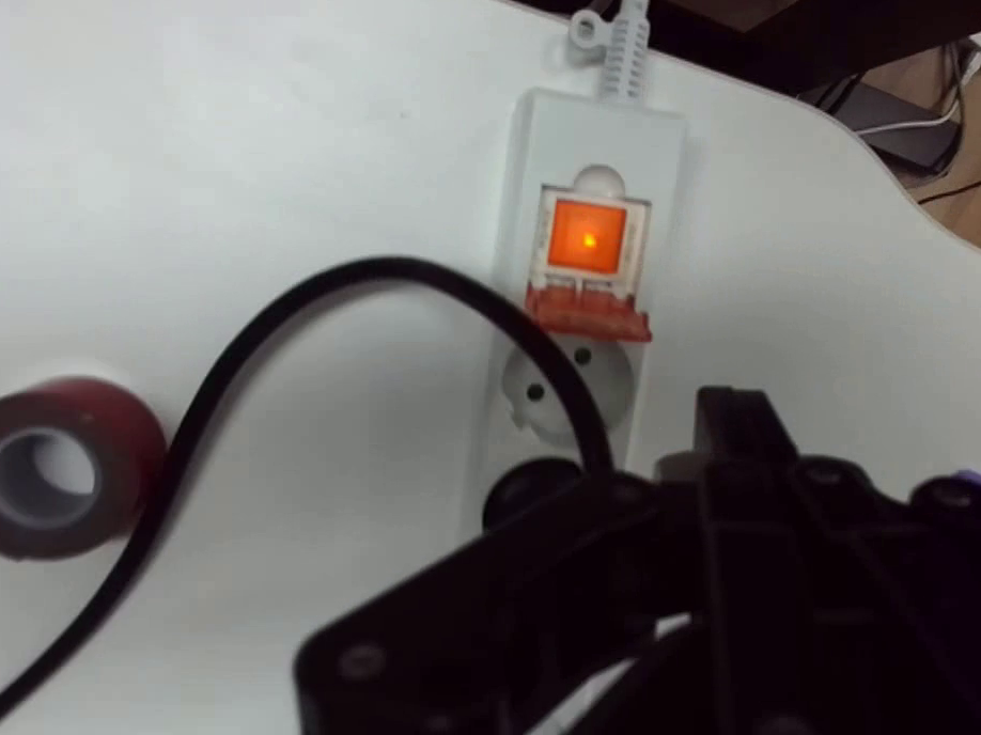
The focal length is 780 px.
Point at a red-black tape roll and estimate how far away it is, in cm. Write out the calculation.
Position in the image: (32, 519)
Edges: (27, 389), (84, 550)
Span in pixels = √((84 − 27)² + (550 − 389)²) = 171 px
Real span ≈ 5.1 cm
Depth = focal length × real span ÷ span in pixels = 780 × 5.1 ÷ 171 = 23.3 cm
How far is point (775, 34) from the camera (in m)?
0.843
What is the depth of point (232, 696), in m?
0.272
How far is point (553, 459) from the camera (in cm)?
25.4
